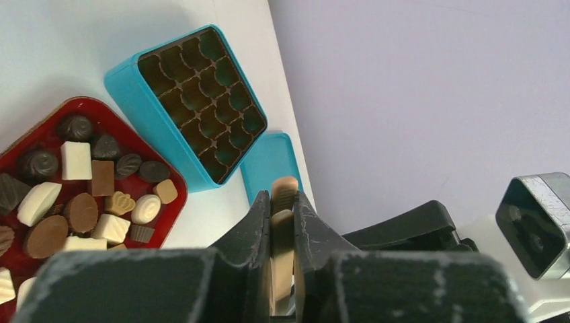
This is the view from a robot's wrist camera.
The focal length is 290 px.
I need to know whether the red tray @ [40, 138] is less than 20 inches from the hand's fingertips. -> yes
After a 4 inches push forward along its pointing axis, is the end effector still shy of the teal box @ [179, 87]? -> yes
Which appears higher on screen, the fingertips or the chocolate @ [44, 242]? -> the fingertips
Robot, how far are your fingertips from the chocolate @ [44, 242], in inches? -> 9 inches
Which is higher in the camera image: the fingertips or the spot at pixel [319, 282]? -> the fingertips
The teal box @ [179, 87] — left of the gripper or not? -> yes
